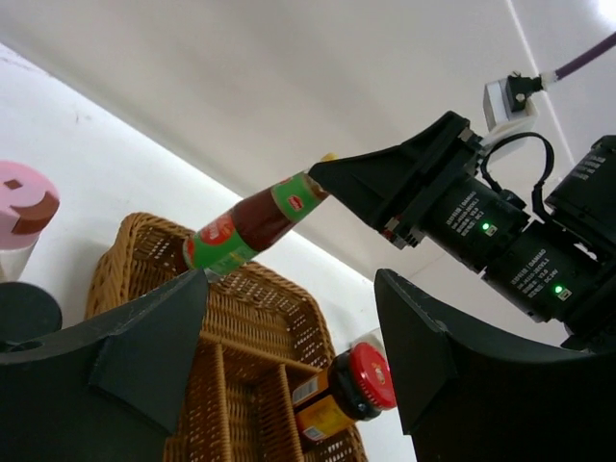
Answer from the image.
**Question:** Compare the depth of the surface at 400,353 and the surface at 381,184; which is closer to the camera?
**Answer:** surface at 400,353

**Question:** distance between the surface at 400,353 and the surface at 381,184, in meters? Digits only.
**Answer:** 0.189

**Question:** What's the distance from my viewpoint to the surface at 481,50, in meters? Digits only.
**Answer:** 0.631

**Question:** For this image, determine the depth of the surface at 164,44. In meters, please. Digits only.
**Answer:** 0.538

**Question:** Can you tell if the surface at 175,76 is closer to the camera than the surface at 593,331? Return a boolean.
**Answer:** False

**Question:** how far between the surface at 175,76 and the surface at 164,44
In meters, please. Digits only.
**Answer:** 0.047

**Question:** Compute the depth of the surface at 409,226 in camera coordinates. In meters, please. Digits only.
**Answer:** 0.266

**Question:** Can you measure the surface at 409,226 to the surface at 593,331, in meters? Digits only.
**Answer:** 0.127

